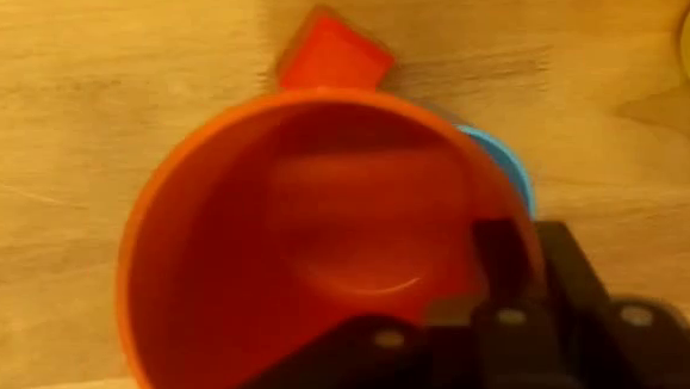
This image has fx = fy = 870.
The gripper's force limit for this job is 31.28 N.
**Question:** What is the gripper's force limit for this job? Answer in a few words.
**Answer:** 31.28 N

**Question:** What's the range from the camera to the orange cup at (x=331, y=220)?
**Answer:** Roughly 23.4 cm.

**Question:** Estimate the real-world distance between the orange cup at (x=331, y=220) and pixel (x=240, y=159).
**Answer:** Roughly 3.5 cm.

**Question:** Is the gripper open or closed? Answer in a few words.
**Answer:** Partly open, around the cup's rim

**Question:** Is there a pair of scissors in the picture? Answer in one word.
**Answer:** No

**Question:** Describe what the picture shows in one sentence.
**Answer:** A black gripper is at the rim of a large orange cup on a wooden surface, with a red block-like object and part of a blue round-rimmed object behind it.

